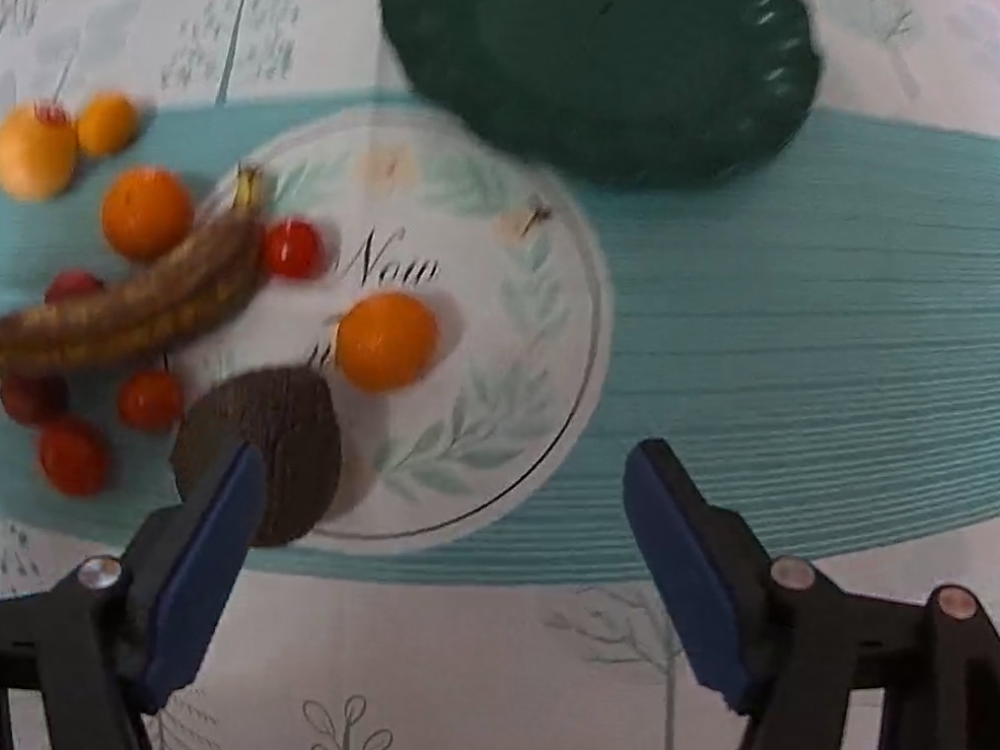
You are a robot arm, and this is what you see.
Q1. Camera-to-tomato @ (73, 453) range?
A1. 9 inches

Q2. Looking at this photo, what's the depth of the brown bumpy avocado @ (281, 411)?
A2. 8 inches

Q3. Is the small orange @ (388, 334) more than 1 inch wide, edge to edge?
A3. yep

